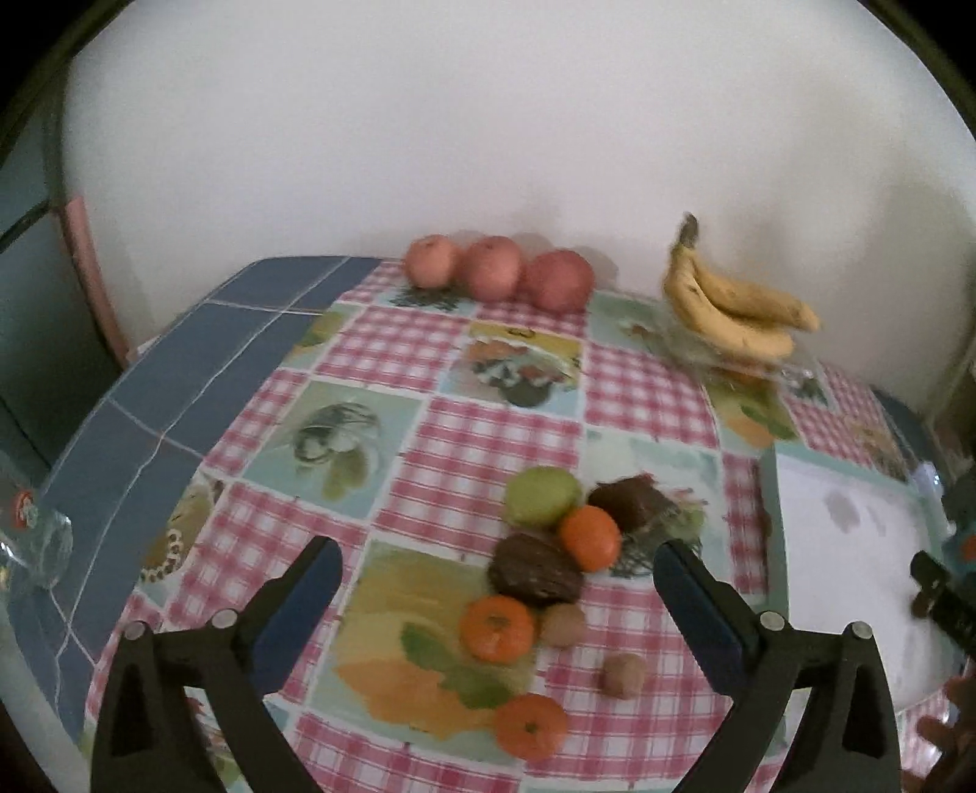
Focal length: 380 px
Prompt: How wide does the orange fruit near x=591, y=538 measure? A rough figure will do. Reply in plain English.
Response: 31 millimeters, roughly.

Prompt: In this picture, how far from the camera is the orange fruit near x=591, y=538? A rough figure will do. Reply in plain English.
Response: Roughly 195 millimeters from the viewpoint.

